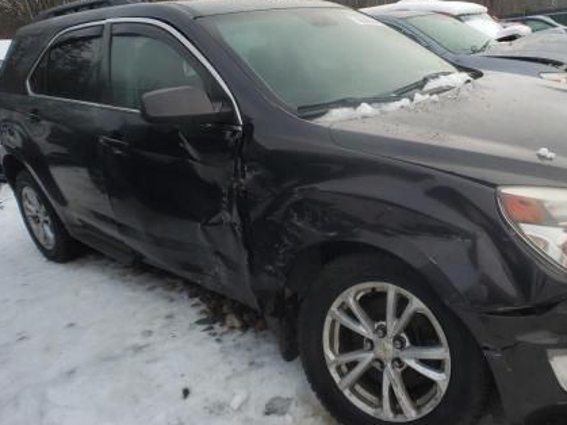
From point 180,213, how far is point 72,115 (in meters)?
1.17

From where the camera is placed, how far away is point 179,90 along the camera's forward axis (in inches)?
85.4

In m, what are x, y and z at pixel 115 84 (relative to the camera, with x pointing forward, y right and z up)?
(2.95, -0.91, 0.70)

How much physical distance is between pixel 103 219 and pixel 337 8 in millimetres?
1956

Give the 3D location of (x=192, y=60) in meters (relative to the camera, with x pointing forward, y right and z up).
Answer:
(2.40, -0.41, 0.69)

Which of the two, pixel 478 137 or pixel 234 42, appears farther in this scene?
pixel 234 42

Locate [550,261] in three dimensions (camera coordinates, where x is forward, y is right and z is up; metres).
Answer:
(1.45, 0.78, -0.15)

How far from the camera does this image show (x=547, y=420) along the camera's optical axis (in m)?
1.57

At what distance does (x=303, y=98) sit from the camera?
223 centimetres

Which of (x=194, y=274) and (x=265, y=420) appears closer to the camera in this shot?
(x=265, y=420)

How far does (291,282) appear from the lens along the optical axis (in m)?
2.15

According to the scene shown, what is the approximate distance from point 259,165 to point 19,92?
2.61 m

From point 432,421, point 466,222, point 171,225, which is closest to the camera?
point 466,222

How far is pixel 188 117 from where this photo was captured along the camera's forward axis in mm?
2148

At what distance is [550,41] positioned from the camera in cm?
661

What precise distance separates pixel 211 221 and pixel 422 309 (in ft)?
3.64

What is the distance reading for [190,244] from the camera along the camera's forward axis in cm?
265

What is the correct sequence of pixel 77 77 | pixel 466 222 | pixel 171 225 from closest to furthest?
1. pixel 466 222
2. pixel 171 225
3. pixel 77 77

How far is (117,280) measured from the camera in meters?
3.82

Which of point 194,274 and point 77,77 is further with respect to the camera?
point 77,77

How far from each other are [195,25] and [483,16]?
36.9ft

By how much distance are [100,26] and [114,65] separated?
308mm

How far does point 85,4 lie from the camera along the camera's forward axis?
389cm
